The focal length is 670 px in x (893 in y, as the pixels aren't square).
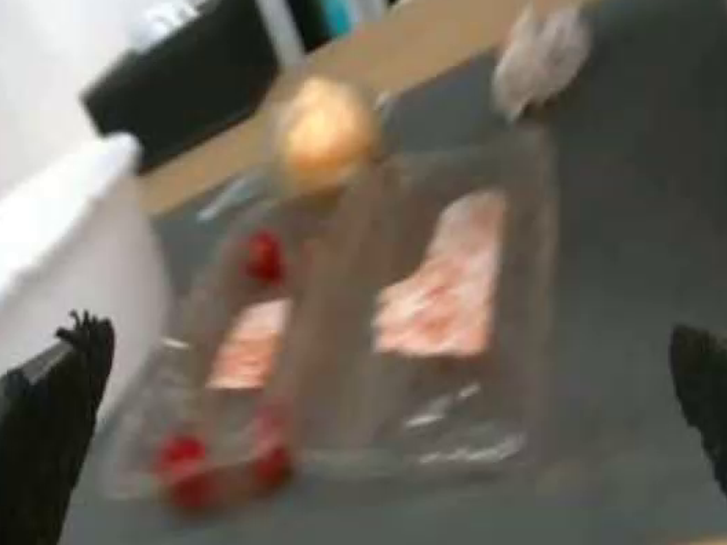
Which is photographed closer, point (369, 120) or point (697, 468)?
point (697, 468)

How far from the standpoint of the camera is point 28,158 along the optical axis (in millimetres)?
1000

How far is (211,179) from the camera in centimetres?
70.1

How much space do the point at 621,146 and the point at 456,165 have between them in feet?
0.334

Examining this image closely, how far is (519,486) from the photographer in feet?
0.786

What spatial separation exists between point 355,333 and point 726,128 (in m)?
0.197

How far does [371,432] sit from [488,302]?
2.77 inches

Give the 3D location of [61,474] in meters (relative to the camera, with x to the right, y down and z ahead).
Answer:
(-0.048, 0.024, 0.103)

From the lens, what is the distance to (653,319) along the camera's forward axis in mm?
266

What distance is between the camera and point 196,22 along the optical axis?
0.784 meters

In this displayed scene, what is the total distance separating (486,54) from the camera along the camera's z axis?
551mm

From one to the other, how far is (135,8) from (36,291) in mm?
597

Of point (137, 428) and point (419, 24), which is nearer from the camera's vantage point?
point (137, 428)

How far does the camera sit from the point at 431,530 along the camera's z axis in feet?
0.801

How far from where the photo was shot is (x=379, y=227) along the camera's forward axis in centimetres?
40.4

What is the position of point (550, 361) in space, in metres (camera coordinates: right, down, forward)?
(0.076, 0.028, 0.276)

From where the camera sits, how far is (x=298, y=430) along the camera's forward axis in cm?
30.9

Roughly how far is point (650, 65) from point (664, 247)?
15.6 cm

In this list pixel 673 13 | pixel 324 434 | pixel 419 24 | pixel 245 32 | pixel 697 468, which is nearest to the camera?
pixel 697 468

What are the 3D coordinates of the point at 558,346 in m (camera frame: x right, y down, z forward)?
(0.081, 0.023, 0.280)

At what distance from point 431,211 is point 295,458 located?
0.488 ft

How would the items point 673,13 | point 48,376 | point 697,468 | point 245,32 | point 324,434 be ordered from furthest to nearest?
point 245,32 → point 673,13 → point 324,434 → point 697,468 → point 48,376

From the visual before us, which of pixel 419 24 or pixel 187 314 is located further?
pixel 419 24
